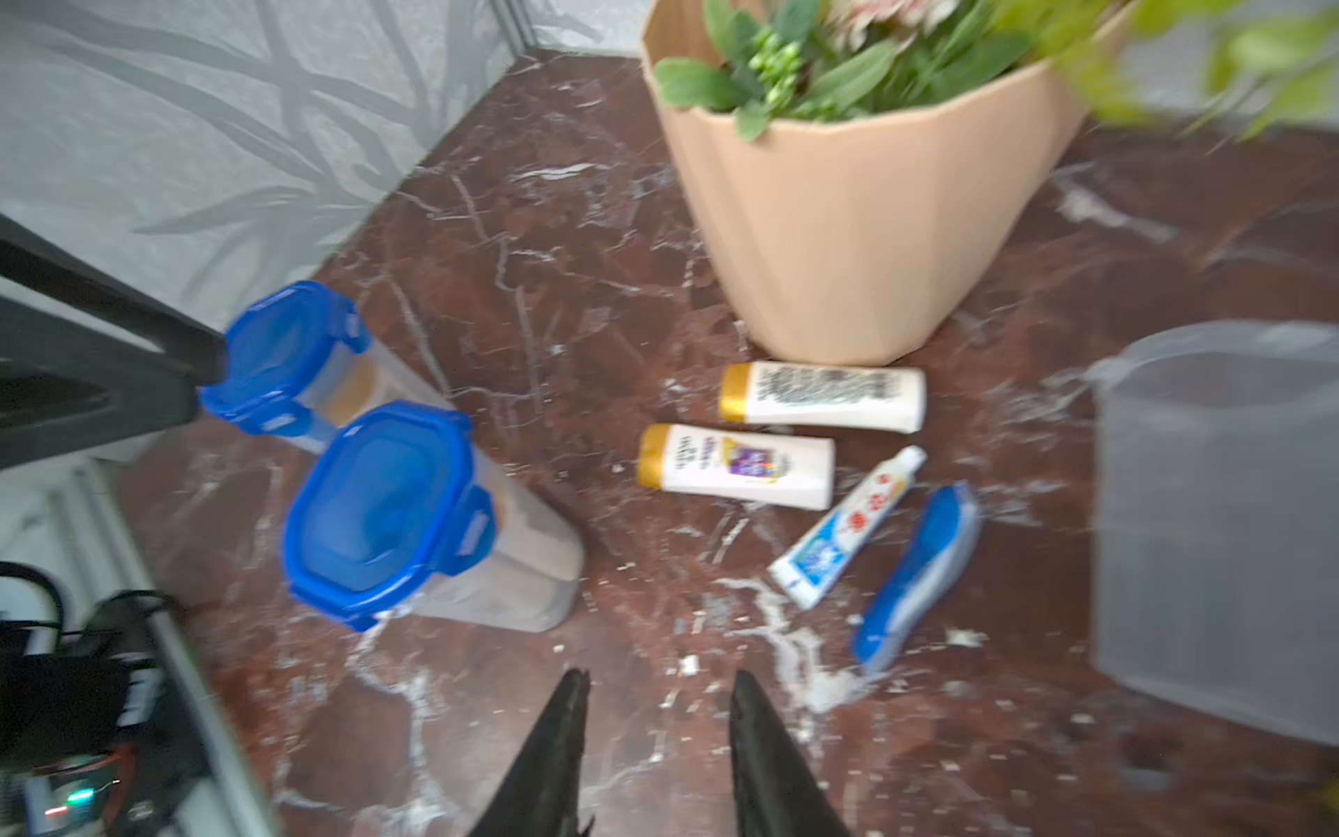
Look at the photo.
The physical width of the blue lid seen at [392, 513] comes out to 3.4 in.
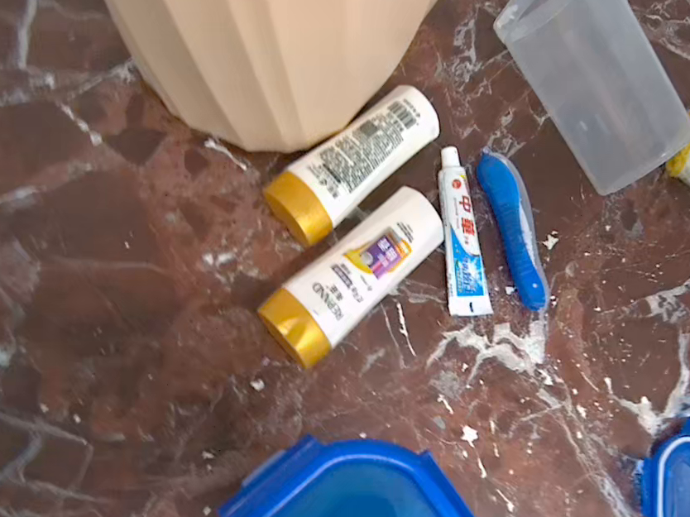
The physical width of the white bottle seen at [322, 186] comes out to 1.5 in.
